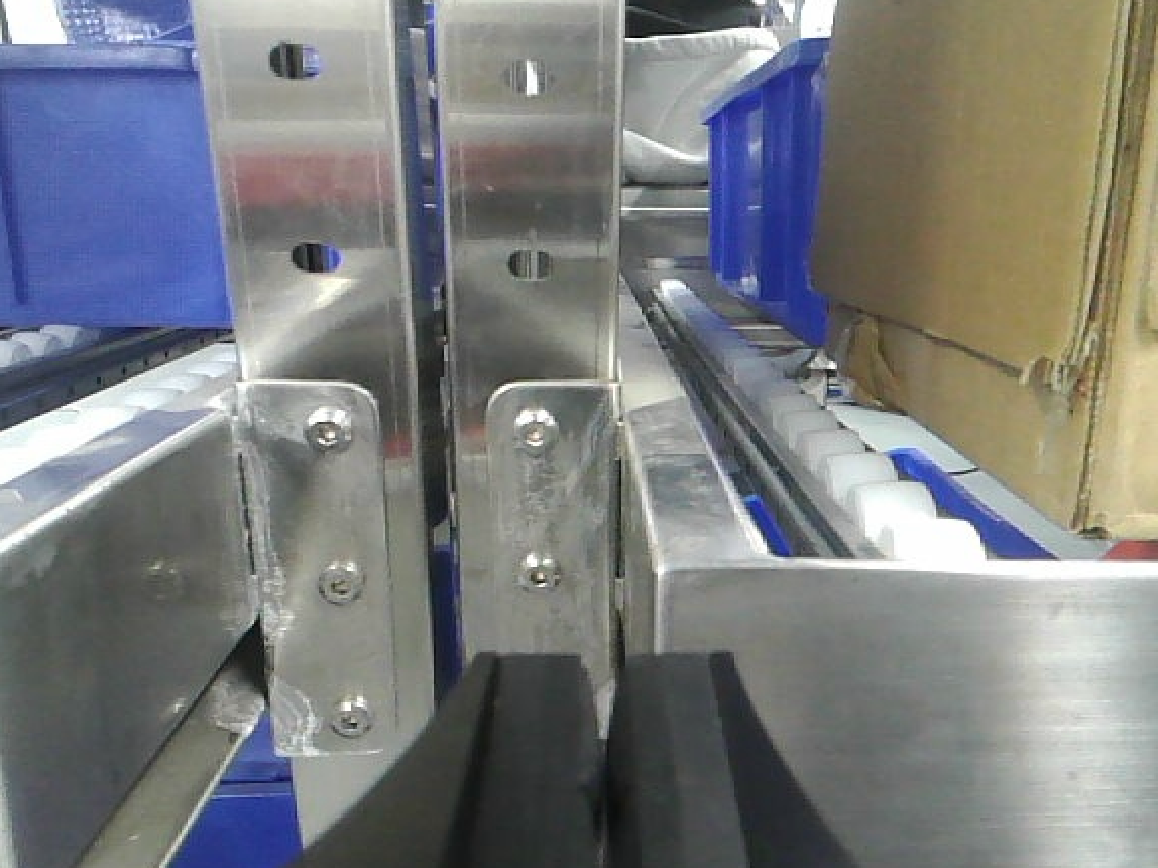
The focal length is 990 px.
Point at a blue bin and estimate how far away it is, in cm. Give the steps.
Position in the image: (91, 231)
Edge pixels: (96, 47), (96, 326)
Apparent size = 326 - 47 = 279 px
Physical size ≈ 19.1 cm
Distance = focal length * physical size / apparent size = 990 * 19.1 / 279 = 67.8 cm
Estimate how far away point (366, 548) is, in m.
0.300
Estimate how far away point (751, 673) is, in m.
0.183
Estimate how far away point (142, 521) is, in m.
0.267
